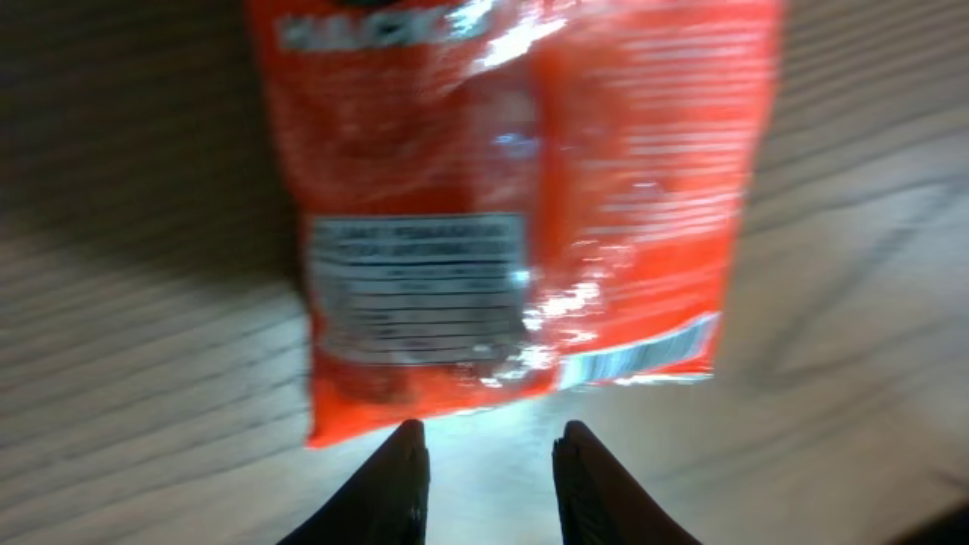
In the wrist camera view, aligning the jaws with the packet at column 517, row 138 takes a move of 0.6cm right and 5.6cm up.
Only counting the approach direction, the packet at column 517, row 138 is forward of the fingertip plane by 1.6cm.
